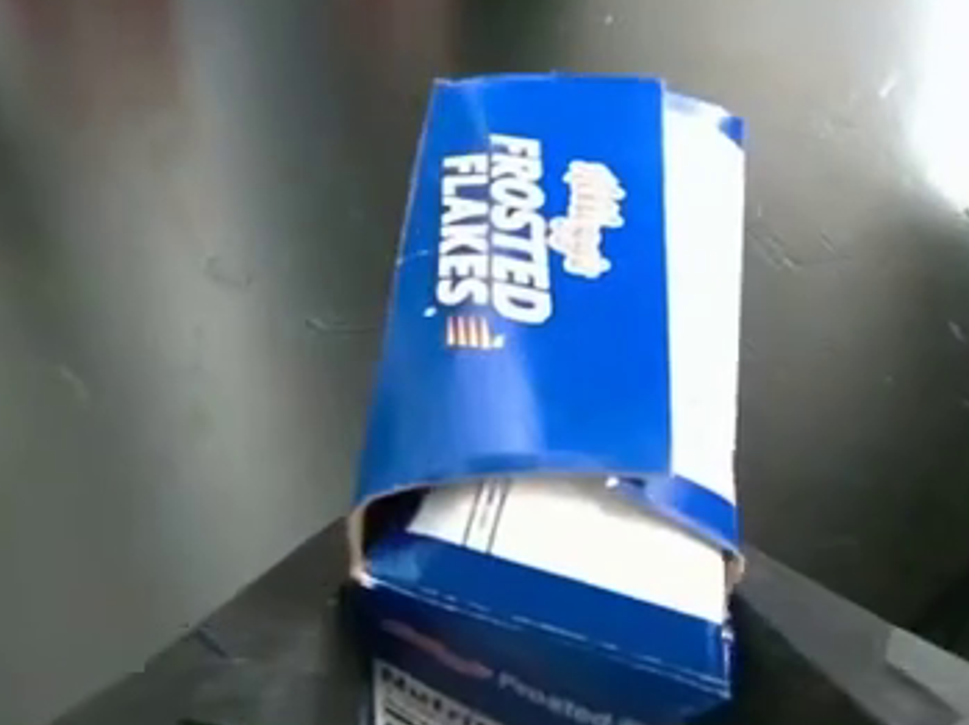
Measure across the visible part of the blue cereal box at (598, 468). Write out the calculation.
Actual size: about 3.5 cm
Edges: (359, 467), (731, 470)
Size in the image = sqrt((731 - 359)^2 + (470 - 467)^2) = 372 px
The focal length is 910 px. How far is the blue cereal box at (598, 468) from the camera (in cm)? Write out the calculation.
Distance from the camera = focal length * actual size / size in the image = 910 * 3.5 / 372 = 8.6 cm
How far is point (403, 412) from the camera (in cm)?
8.7
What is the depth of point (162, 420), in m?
0.233
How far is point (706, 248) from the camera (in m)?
0.097
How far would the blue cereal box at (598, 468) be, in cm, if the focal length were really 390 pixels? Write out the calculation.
Distance from the camera = focal length * actual size / size in the image = 390 * 3.5 / 372 = 3.7 cm
